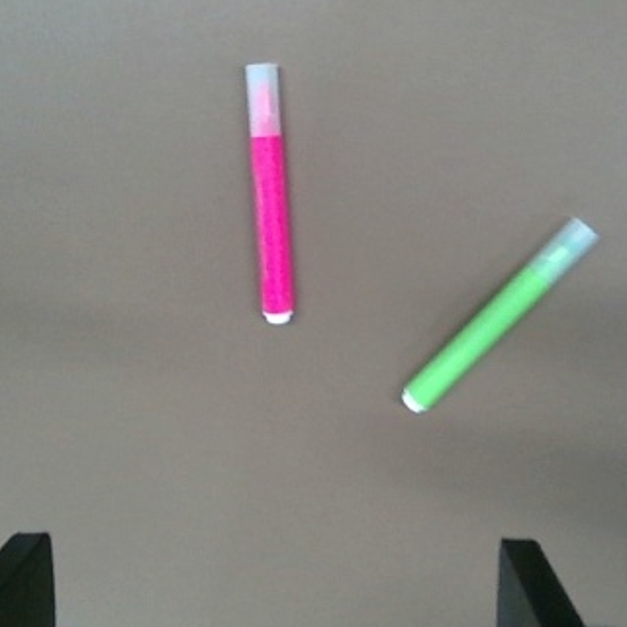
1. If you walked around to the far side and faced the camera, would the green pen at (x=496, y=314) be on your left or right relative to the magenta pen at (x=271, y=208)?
Left
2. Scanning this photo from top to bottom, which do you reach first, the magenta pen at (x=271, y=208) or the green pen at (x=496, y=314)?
The magenta pen
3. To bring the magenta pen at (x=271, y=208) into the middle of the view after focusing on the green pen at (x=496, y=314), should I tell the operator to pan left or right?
Left
